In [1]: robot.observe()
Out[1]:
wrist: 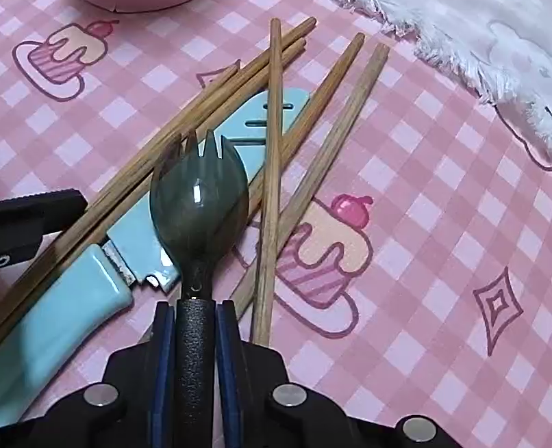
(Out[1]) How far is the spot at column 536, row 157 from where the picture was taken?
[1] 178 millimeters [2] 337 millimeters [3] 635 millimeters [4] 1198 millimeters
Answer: 1
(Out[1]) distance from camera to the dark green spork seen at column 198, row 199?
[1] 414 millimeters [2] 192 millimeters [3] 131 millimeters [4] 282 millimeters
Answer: 3
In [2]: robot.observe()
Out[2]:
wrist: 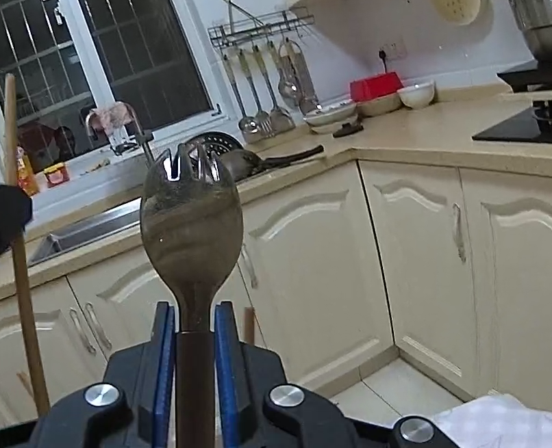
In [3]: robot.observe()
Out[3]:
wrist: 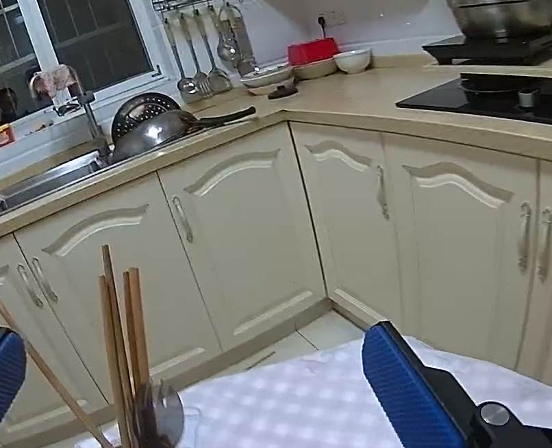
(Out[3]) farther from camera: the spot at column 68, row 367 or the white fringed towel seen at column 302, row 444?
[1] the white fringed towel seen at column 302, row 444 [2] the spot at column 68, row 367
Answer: 2
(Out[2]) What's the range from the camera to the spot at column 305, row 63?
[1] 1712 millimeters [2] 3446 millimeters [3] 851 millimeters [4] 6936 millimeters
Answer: 1
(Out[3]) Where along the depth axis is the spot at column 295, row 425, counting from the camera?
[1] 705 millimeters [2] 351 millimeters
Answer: 2
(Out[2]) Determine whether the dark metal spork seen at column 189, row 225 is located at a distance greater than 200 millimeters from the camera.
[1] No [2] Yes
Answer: 1
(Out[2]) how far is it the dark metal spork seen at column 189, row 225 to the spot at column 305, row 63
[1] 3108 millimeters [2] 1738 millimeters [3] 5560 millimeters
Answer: 2
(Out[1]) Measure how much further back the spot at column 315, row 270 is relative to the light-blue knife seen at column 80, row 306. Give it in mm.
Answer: 20 millimeters
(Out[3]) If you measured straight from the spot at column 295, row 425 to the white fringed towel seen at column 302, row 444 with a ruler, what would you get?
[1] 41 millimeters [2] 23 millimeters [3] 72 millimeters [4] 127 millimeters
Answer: 2
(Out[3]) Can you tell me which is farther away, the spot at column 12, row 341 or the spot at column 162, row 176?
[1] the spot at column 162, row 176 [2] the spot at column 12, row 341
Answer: 1
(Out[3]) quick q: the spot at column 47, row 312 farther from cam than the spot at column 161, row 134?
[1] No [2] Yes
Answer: 1
